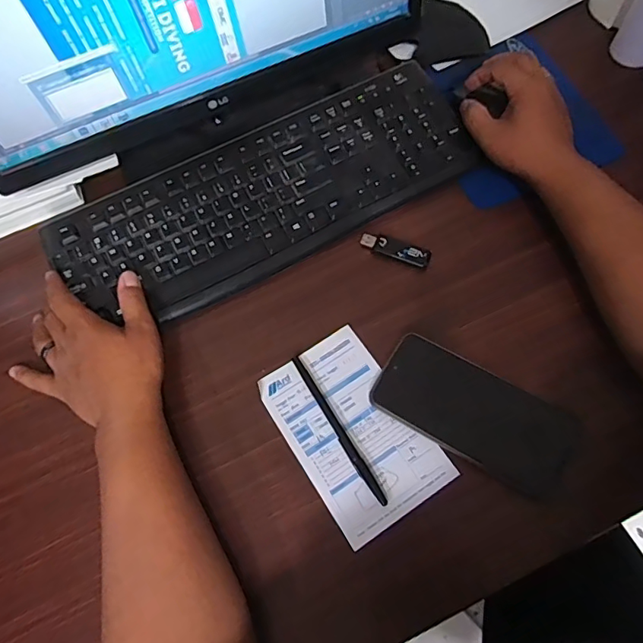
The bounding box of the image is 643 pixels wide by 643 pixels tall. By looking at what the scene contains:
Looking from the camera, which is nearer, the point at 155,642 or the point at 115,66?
the point at 155,642

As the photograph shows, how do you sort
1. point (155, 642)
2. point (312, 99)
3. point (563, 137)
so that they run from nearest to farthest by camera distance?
point (155, 642) → point (563, 137) → point (312, 99)

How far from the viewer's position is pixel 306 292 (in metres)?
0.481

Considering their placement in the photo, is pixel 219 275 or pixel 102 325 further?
pixel 219 275

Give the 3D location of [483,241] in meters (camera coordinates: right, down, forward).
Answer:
(0.160, -0.079, 0.489)

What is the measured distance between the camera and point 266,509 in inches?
16.08

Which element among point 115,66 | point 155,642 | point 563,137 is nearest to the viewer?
point 155,642

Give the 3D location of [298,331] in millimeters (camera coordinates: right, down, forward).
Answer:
(-22, 10, 474)

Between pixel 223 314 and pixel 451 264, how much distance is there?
0.746ft

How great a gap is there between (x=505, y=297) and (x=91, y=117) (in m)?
0.412

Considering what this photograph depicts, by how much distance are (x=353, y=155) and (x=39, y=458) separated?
42.1cm

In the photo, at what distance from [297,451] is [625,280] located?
316mm

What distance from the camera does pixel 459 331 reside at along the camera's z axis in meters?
0.476

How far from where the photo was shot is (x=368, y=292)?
48.6cm

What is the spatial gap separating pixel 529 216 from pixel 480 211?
0.047 metres

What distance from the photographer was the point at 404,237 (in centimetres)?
49.7

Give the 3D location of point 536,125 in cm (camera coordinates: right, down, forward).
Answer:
(20.1, -18.4, 46.3)

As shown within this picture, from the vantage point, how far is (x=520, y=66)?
0.478 m

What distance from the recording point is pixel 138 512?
1.177ft

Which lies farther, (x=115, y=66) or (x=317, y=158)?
(x=317, y=158)

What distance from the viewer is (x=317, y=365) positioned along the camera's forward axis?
0.456 meters

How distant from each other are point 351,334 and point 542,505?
0.702 feet

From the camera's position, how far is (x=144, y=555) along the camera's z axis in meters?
0.343
